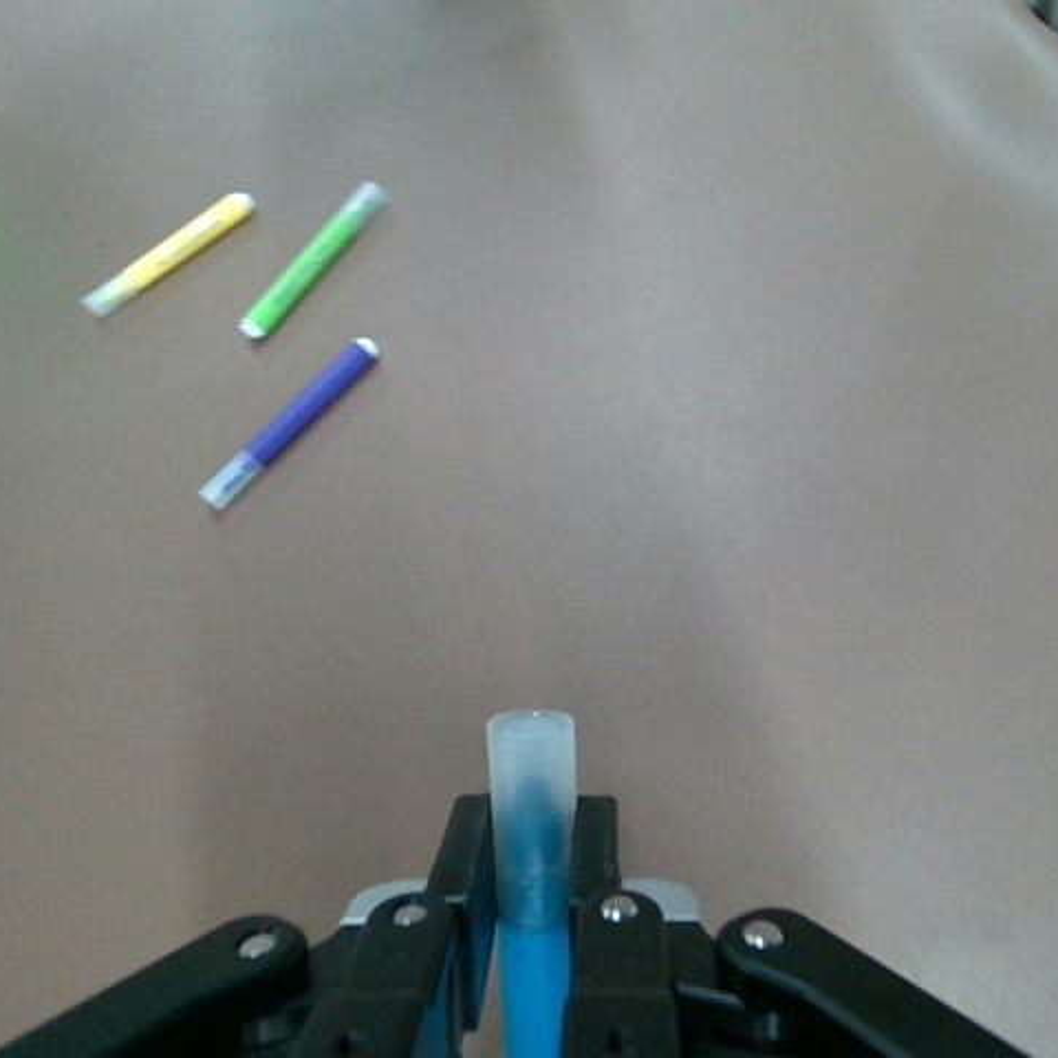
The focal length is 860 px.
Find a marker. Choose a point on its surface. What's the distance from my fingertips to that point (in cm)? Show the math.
Where the fingertips would meet: at (535, 843), depth ~ 16.4 cm
Marker: at (338, 232), depth ~ 55.7 cm
Ahead = object depth - fingertip depth = 55.7 - 16.4 = 39.3 cm
Right of the fingertips ~ -15.5 cm
Down from the fingertips ~ -25.6 cm
Distance = sqrt(ahead**2 + right**2 + down**2) = sqrt(39.3**2 + (-15.5)**2 + (-25.6)**2) = 49.4 cm
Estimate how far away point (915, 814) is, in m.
0.34
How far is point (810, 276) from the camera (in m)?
0.47
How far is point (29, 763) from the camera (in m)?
0.45
